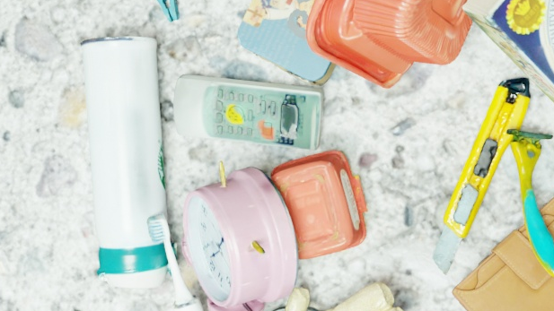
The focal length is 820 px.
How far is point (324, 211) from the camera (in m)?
0.68
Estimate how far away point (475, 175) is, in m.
0.72
